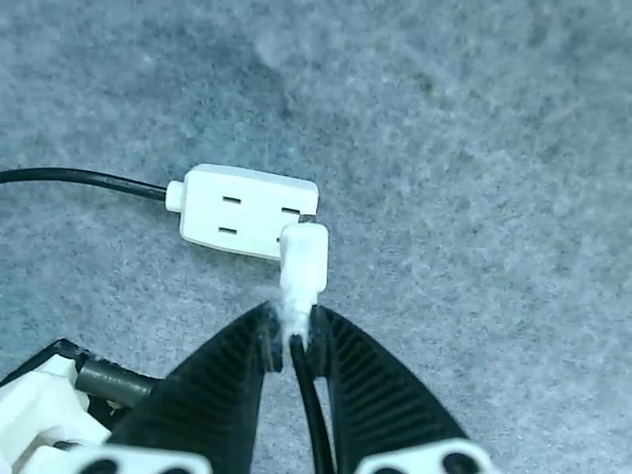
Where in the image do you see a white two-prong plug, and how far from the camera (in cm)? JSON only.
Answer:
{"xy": [303, 258], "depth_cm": 13.0}

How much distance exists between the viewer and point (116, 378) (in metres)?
0.201

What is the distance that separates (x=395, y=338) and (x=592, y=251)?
3.61 inches

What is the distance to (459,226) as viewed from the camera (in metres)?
0.185

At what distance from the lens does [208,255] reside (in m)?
0.189

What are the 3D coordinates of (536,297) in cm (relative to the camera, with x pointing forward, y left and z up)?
(19.8, -9.2, -2.7)

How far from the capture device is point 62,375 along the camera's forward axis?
19.3 cm

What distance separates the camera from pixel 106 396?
0.202 meters

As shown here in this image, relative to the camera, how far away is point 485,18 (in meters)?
0.155

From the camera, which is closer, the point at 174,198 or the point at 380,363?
the point at 380,363

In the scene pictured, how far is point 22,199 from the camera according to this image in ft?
0.594

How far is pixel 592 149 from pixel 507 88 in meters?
0.043

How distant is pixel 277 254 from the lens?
0.167 m

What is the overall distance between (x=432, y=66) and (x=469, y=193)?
2.01 inches

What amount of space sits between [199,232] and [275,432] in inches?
4.73

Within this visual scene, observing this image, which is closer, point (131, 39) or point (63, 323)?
point (131, 39)

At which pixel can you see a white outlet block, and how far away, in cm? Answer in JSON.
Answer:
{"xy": [247, 211], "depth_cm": 16.3}

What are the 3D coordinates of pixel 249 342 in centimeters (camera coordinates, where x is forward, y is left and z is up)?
(11.1, 2.0, -2.6)

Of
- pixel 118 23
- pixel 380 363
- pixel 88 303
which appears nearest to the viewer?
pixel 380 363
